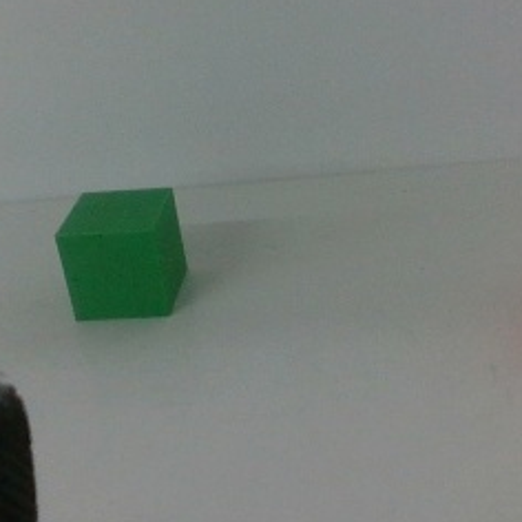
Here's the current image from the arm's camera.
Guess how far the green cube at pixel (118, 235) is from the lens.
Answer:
50.0 centimeters
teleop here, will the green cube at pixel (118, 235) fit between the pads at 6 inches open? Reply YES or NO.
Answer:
YES
